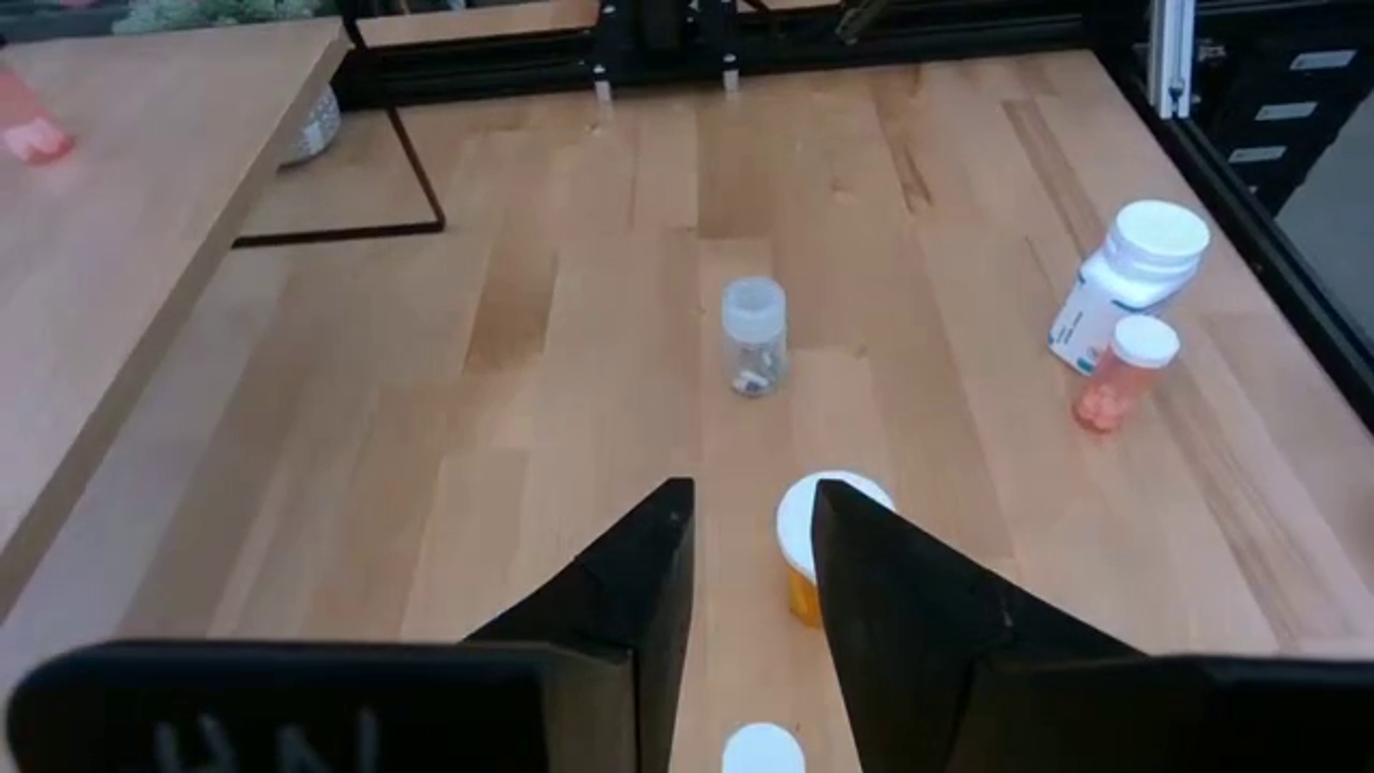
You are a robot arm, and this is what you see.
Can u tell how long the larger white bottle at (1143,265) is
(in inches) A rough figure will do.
4 inches
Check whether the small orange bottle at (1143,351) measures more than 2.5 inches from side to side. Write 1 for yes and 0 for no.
0
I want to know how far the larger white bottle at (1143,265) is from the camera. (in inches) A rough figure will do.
13 inches
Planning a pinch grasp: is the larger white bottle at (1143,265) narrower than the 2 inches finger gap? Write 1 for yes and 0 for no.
1
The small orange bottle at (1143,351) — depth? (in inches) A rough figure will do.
12 inches
